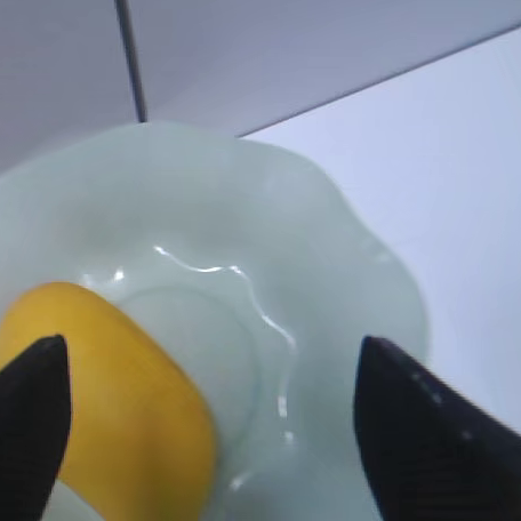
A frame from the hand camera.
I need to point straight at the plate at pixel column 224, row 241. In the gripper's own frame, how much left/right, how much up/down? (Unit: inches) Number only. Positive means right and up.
[+0.4, -1.2]
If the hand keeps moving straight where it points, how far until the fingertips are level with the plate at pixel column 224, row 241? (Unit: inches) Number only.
6.2
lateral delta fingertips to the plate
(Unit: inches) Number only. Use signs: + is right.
+0.4
